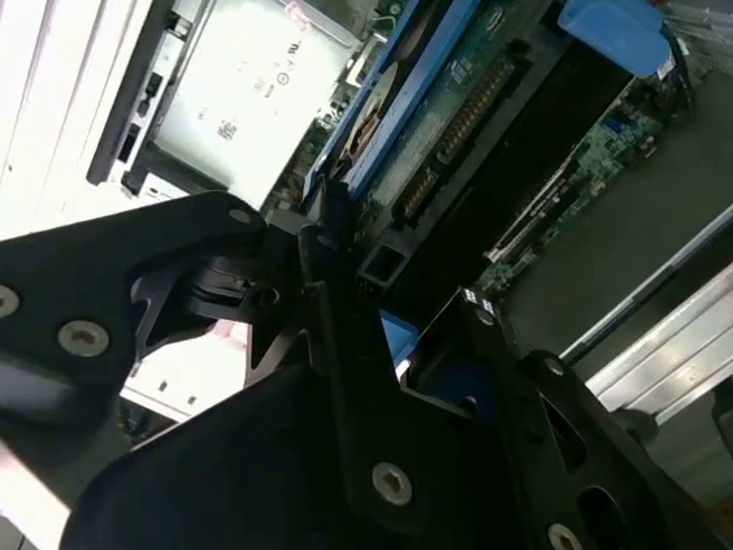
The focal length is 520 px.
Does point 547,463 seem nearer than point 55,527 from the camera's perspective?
No

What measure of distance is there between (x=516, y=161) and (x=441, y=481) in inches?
2.47

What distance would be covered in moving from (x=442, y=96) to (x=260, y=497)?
94 mm

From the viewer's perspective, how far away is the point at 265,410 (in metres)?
0.073

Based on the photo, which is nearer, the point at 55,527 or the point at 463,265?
the point at 55,527

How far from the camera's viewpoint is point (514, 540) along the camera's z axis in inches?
2.71

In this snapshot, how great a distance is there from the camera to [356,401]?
7.3cm

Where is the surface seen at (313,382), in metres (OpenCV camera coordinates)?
(-0.008, 0.017, 0.080)

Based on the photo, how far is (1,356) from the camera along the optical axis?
59 mm

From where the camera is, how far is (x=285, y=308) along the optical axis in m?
0.111

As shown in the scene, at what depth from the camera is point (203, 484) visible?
6.0 cm

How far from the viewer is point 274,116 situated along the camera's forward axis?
296 millimetres

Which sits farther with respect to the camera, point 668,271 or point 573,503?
point 668,271

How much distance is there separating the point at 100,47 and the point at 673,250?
470 mm

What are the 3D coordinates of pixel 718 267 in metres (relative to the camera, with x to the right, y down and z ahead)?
(0.215, -0.005, 0.322)

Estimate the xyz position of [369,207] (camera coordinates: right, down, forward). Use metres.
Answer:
(0.001, -0.017, 0.132)

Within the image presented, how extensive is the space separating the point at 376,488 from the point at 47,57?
0.514 metres

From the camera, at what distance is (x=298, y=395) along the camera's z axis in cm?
7.7

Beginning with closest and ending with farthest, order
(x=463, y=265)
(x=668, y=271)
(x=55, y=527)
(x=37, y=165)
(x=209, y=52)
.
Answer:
(x=55, y=527) < (x=463, y=265) < (x=209, y=52) < (x=668, y=271) < (x=37, y=165)

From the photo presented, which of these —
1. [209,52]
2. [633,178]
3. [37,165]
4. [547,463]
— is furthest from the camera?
[37,165]

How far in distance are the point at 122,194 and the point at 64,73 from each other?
214 millimetres

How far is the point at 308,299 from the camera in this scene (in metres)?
0.095

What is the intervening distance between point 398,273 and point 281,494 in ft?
0.209
